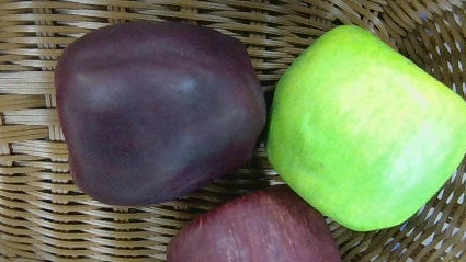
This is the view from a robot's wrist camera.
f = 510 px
Prompt: Check whether the width of the green apple seen at (370, 133) is under 17 cm.
Response: yes

Prompt: At what distance from the camera does the green apple seen at (370, 133) appear? Roughly is fine.
Response: 19 cm

